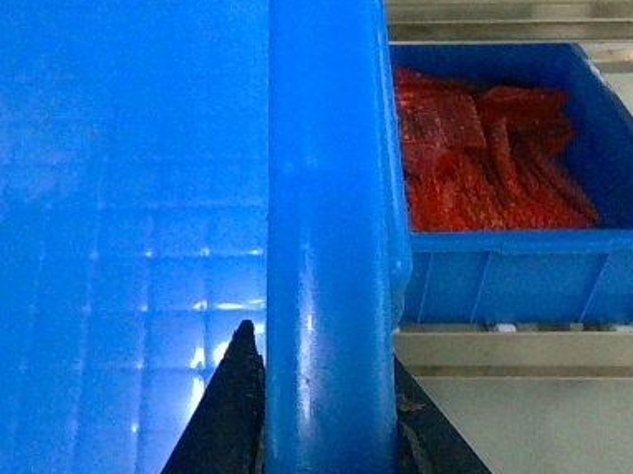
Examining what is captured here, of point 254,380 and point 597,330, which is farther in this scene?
point 597,330

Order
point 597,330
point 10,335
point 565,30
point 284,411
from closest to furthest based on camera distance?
point 284,411 < point 10,335 < point 565,30 < point 597,330

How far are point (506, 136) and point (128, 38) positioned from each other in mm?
771

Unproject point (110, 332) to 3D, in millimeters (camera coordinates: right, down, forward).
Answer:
(-75, 35, 239)

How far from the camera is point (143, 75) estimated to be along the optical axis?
0.277 m

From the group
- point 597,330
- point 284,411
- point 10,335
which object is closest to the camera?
point 284,411

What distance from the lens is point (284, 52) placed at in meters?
0.098

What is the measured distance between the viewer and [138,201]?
0.259 metres

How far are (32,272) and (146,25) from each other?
12.0 cm

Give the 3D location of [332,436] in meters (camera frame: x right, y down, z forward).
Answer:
(0.002, 0.022, 0.076)

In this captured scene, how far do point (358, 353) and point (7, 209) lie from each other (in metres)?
0.216

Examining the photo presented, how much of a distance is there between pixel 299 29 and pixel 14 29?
0.232 m

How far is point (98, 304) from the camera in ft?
0.795

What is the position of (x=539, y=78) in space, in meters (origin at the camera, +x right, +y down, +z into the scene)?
(0.328, -0.237, 1.003)

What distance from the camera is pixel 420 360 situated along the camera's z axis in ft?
3.191

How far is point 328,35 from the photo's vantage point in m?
0.099

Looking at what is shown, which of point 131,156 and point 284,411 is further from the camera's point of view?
point 131,156

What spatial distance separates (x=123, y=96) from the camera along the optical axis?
10.77 inches

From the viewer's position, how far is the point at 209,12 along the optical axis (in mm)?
289

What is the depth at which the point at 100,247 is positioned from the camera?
0.251 metres

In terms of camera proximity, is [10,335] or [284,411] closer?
[284,411]

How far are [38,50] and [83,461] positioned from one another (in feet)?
0.568
